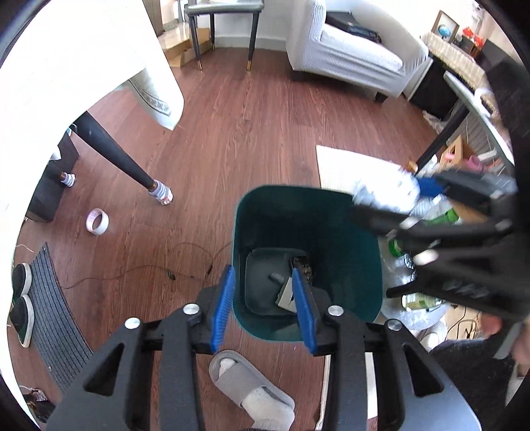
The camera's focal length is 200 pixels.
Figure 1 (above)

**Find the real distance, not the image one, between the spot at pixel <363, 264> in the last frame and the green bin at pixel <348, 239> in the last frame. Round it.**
About 0.06m.

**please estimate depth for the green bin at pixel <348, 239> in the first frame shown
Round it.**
About 0.36m from the camera.

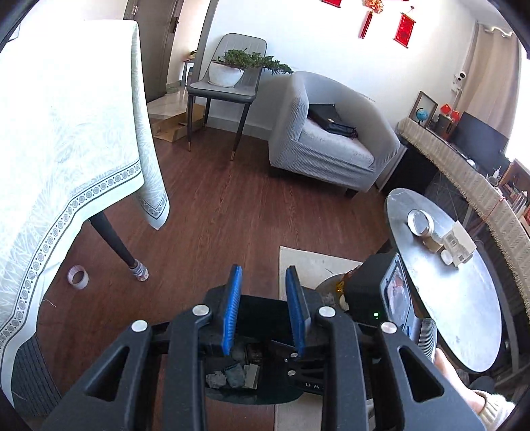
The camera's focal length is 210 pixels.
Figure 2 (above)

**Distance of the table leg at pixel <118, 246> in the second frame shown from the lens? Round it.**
0.45m from the camera.

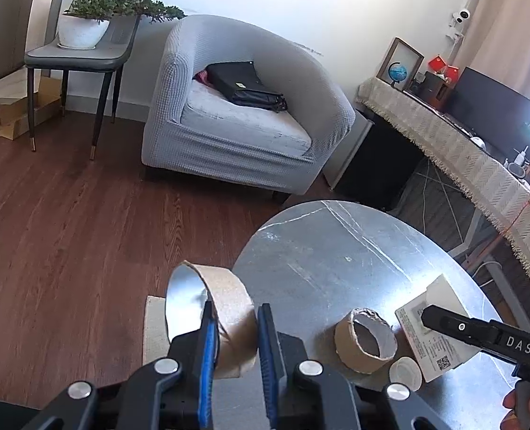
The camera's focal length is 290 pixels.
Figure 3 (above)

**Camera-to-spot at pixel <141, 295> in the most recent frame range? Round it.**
0.70m, roughly.

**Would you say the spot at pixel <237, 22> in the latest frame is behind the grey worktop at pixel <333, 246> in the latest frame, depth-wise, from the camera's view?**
Yes

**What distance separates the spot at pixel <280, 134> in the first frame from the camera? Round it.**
Roughly 0.74m.

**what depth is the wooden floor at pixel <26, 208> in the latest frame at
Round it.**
Estimated at 0.72m.

